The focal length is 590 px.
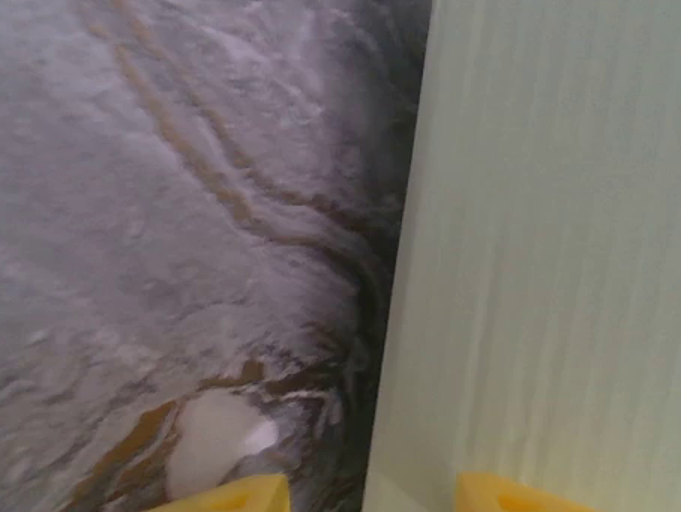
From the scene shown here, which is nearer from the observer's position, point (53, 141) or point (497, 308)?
point (53, 141)

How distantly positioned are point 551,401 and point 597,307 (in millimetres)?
16

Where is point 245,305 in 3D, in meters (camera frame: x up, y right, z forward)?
(-0.008, -0.015, 0.092)

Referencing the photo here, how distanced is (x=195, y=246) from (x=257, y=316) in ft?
0.06

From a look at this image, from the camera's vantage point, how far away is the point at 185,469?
0.281 feet

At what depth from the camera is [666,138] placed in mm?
81

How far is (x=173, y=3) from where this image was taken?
0.249ft

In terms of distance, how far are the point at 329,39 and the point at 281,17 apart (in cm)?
1.1

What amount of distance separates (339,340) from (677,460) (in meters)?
0.06

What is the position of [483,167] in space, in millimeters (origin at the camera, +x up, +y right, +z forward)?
(14, 23, 93)

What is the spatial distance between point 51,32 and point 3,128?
12 millimetres

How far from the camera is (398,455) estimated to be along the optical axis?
4.01 inches

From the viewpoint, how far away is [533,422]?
90mm

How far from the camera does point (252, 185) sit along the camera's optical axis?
0.09 metres

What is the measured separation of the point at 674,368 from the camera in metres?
0.08

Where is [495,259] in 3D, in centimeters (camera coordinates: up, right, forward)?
(-0.1, 2.4, 9.2)

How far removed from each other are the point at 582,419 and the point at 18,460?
0.249ft

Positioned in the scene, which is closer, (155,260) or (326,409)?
(155,260)

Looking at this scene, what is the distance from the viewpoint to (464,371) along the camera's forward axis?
95 mm

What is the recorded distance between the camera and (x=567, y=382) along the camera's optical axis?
3.44 inches
